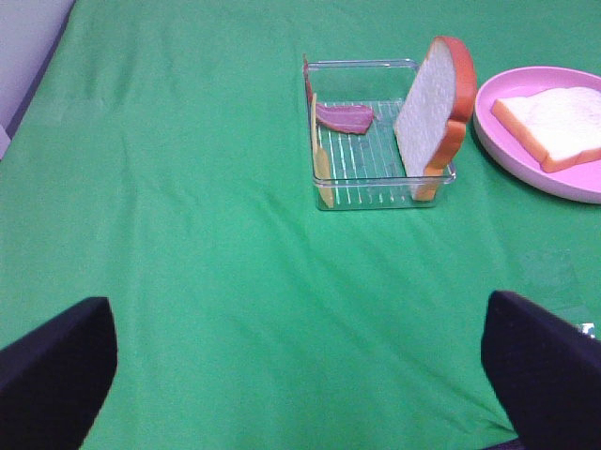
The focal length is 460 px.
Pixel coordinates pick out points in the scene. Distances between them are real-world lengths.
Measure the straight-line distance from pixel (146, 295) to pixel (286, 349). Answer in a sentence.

Pixel (286, 349) lies at a distance from pixel (146, 295) of about 13.0 centimetres.

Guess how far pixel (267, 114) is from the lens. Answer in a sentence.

Pixel (267, 114) appears at a camera distance of 55.7 centimetres.

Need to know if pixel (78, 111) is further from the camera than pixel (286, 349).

Yes

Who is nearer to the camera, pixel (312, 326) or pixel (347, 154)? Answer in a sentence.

From the camera's viewpoint, the closer of pixel (312, 326) and pixel (347, 154) is pixel (312, 326).

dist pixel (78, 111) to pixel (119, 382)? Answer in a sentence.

The distance separating pixel (78, 111) and pixel (119, 382) is roughly 34.1 centimetres.

